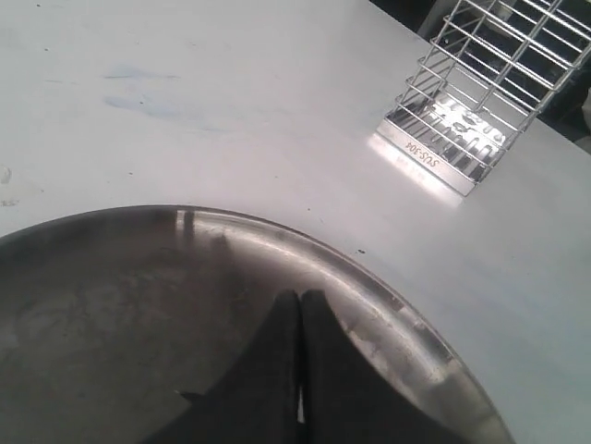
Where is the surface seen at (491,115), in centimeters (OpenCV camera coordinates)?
(22.7, -9.9, 52.7)

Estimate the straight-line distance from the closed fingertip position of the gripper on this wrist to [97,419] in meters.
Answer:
0.090

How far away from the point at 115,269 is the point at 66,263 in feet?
0.064

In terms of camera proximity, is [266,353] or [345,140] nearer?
[266,353]

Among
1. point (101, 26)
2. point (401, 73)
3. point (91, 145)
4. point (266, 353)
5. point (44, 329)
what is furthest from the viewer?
point (401, 73)

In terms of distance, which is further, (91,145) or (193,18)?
(193,18)

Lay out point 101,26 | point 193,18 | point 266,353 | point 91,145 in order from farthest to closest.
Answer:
point 193,18
point 101,26
point 91,145
point 266,353

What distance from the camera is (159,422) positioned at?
0.165m

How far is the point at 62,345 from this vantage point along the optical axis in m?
0.171

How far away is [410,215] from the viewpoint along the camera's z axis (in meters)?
0.332

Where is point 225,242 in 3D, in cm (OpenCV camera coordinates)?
(-3.5, 2.1, 23.3)

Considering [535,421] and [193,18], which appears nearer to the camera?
[535,421]

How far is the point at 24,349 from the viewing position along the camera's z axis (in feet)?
0.540

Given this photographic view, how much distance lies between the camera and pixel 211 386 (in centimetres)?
18.1

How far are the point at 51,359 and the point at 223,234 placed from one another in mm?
95

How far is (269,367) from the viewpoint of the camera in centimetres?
8.0

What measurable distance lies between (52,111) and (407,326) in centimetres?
23.0

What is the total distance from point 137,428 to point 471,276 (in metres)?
0.226

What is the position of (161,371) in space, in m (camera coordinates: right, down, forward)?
(-0.052, 0.066, 0.178)

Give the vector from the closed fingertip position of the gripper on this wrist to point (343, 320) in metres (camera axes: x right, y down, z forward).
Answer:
(0.023, 0.028, 0.110)

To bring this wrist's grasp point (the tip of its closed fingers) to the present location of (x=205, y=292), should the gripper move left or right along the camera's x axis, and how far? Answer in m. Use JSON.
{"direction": "left", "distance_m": 0.043}

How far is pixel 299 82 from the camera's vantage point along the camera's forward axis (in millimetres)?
421

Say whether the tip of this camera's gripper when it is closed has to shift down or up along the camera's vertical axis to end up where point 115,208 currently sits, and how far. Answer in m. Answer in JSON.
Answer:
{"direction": "up", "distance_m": 0.029}

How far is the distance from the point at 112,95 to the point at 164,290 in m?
0.153

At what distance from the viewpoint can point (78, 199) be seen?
224 mm

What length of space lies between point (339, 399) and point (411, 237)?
0.824 ft

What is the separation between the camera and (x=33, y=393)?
156mm
